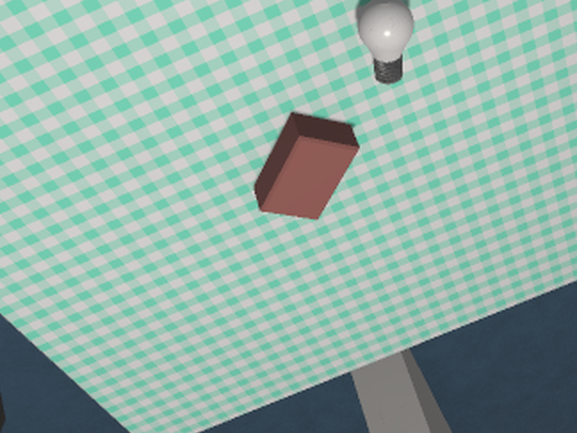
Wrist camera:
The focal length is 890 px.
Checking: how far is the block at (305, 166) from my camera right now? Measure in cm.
Approximately 44.3 cm

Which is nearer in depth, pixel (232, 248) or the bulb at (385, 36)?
The bulb at (385, 36)

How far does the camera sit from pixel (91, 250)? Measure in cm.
Approximately 48.4 cm

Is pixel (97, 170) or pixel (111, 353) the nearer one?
Pixel (97, 170)

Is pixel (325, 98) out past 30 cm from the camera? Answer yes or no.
Yes

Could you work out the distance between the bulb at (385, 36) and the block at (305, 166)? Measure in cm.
Approximately 8.4 cm

